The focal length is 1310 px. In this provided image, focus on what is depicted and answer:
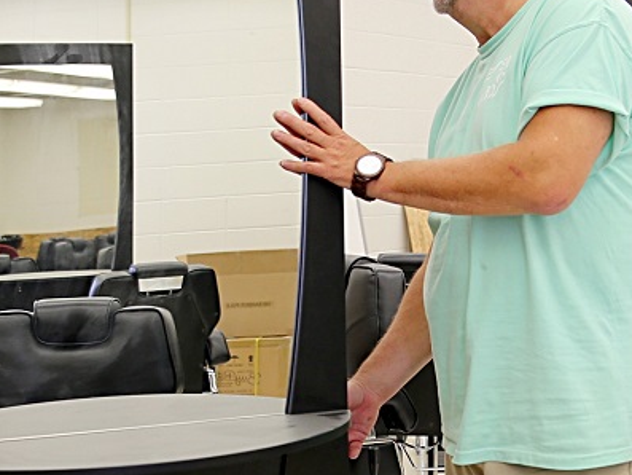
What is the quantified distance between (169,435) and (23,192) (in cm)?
42

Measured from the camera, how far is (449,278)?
1.91 meters

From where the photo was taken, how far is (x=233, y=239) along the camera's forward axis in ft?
6.35

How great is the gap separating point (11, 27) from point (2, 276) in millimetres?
344

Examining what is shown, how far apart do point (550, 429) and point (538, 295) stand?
183mm

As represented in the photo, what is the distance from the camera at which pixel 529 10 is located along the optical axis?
1.85m

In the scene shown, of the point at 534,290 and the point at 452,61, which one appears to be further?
the point at 452,61

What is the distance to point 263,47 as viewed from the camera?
1877mm

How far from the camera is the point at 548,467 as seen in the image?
176cm

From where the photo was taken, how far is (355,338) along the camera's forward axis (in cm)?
388

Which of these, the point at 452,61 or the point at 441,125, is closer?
the point at 441,125

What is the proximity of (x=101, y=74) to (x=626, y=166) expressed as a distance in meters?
0.75

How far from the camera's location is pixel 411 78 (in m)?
8.70

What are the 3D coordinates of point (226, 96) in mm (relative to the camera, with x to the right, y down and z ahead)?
(-128, -204, 1909)

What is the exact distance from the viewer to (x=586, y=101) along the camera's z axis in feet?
5.57

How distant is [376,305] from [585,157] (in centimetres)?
213

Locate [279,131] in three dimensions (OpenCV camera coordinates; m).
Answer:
(-0.05, -0.15, 1.82)

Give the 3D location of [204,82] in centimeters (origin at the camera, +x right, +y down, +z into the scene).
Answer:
(-16, -23, 193)

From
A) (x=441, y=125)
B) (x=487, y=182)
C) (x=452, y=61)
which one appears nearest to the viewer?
(x=487, y=182)

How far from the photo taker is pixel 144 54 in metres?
1.93

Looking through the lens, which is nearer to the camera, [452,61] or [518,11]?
[518,11]

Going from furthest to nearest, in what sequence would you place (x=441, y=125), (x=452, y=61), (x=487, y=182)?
(x=452, y=61) > (x=441, y=125) > (x=487, y=182)

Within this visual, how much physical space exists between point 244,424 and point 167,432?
0.10 m
